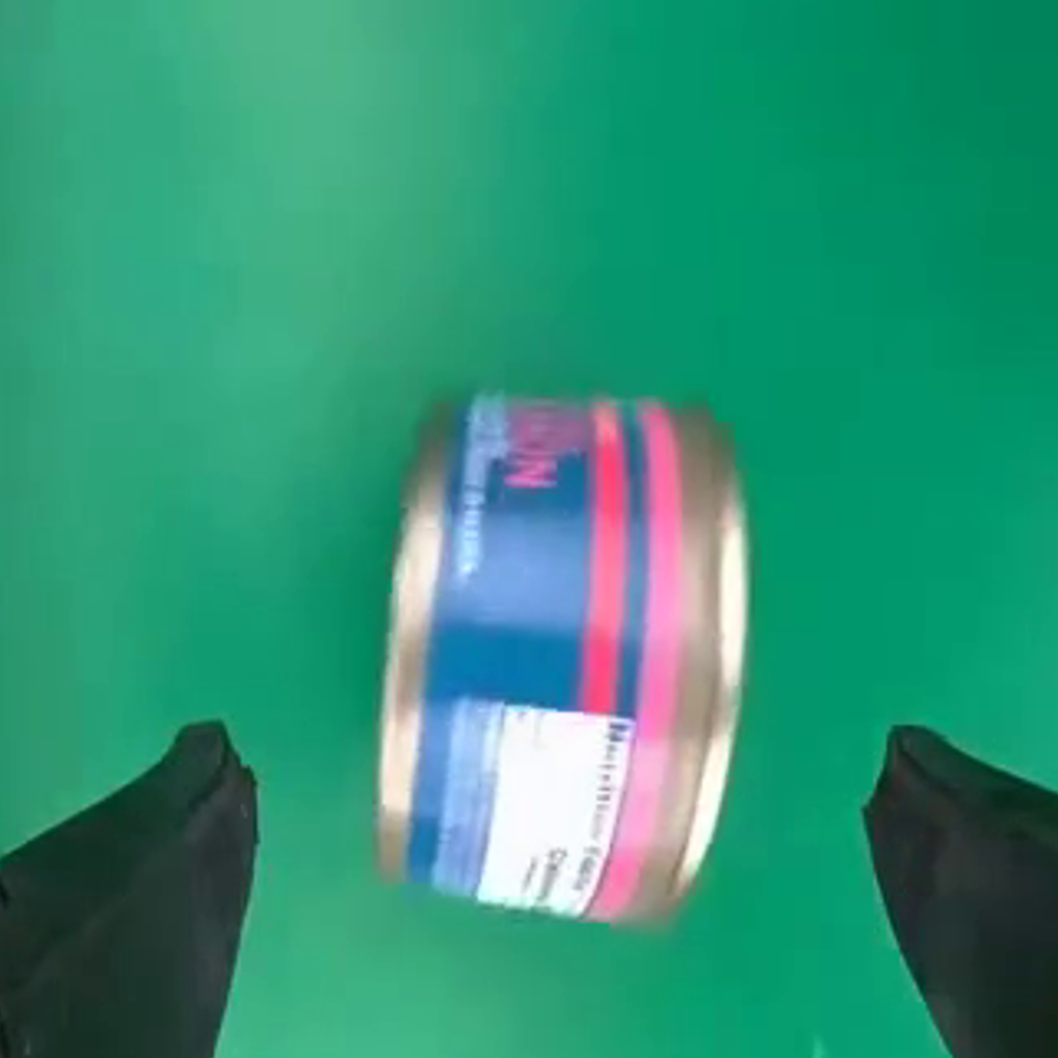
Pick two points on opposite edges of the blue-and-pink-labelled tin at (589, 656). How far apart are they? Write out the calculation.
Actual size ≈ 4.6 cm
Edges: (390, 638), (738, 671)
Size in pixels = √((738 − 390)² + (671 − 638)²) = 350 px
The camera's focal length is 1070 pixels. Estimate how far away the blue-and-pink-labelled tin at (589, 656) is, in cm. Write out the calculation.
Distance = focal length × actual size / size in pixels = 1070 × 4.6 / 350 = 14.1 cm
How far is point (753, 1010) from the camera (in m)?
0.23
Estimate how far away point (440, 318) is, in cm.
21.6
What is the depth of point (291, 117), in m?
0.21
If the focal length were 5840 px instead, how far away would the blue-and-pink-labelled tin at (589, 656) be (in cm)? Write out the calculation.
Distance = focal length × actual size / size in pixels = 5840 × 4.6 / 350 = 76.8 cm
